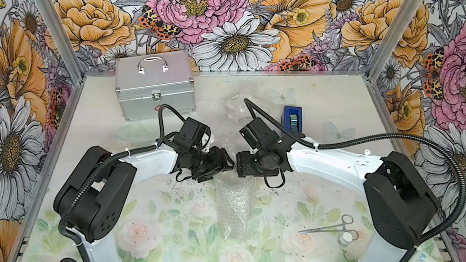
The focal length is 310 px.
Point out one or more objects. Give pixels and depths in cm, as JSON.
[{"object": "silver aluminium case", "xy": [143, 84], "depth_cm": 99.8}]
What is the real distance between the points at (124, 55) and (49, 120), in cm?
35.8
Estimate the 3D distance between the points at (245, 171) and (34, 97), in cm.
70.1
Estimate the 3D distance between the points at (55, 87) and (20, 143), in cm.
26.7
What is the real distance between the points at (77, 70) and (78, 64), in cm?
2.3
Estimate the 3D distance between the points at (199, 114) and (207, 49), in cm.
26.0
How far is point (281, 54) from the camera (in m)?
1.207
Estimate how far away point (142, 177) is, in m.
0.592
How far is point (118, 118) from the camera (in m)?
1.099
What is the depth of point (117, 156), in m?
0.545
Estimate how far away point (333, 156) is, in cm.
56.7
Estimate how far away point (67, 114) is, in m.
1.175
